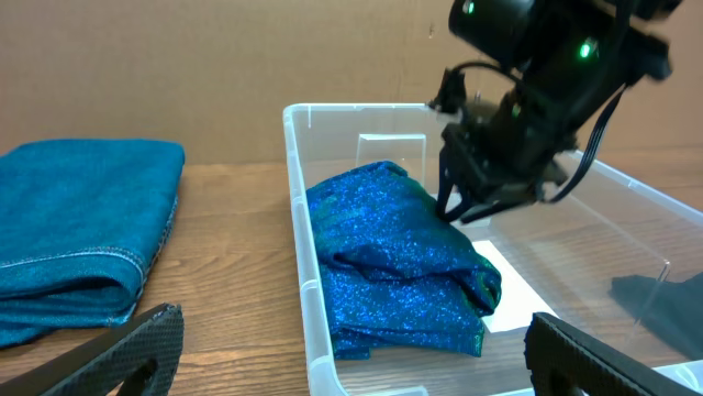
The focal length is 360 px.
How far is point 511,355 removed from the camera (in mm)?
292

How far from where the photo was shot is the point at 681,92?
724 millimetres

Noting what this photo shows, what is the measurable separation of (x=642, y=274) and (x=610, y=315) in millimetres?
54

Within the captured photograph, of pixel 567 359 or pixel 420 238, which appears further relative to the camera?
pixel 420 238

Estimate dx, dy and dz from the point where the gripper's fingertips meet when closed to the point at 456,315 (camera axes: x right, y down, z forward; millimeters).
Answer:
(79, 54, 174)

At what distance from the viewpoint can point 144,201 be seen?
36.1cm

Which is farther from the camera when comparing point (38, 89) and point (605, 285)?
point (38, 89)

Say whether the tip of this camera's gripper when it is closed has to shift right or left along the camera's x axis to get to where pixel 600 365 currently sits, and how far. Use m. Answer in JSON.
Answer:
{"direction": "right", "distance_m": 0.048}

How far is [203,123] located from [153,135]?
79 mm

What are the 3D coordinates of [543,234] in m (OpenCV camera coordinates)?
(0.206, 0.039, 0.386)

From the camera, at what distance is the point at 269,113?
1.884ft

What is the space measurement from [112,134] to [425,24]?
1.681ft

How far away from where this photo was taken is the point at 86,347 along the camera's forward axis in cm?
6.8

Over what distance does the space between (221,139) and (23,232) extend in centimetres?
29.4

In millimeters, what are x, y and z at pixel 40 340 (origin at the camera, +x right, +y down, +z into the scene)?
(-247, 111, 278)

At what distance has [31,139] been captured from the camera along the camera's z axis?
0.517 metres

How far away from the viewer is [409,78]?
1.958 feet

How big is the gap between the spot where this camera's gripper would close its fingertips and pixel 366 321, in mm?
172

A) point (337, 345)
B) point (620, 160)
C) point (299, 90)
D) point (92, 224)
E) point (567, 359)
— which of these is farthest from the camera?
point (620, 160)

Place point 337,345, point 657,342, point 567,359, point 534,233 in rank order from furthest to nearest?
point 534,233, point 657,342, point 337,345, point 567,359

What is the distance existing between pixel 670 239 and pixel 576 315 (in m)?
0.107

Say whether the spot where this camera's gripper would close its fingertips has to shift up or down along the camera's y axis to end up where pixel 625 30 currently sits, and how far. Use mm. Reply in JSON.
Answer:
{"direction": "up", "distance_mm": 128}

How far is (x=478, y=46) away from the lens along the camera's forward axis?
263 mm

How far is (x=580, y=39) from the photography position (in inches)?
8.50

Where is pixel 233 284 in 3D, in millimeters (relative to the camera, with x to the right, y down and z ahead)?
(-117, 83, 348)

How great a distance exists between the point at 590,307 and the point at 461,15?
293mm

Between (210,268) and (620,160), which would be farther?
(620,160)
